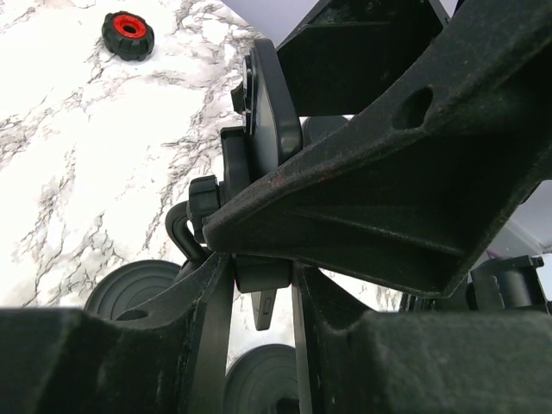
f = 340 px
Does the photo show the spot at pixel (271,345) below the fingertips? Yes
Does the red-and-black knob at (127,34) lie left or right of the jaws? Left
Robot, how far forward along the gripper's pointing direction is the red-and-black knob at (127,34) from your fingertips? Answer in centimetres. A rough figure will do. 33 centimetres
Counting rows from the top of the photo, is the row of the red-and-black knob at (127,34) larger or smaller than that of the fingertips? Smaller
